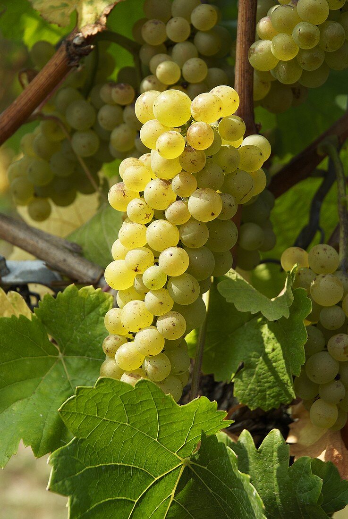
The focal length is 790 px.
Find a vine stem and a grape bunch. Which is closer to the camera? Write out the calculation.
Vine stem: at (199, 353), depth ≈ 40.3 cm
Grape bunch: at (175, 228), depth ≈ 35.0 cm
Compare the depths: 35.0 < 40.3
Closer: grape bunch
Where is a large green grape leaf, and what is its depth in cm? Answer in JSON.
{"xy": [255, 350], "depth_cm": 40.7}
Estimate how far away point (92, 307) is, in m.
0.423
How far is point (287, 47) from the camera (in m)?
0.374
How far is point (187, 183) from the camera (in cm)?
34.6
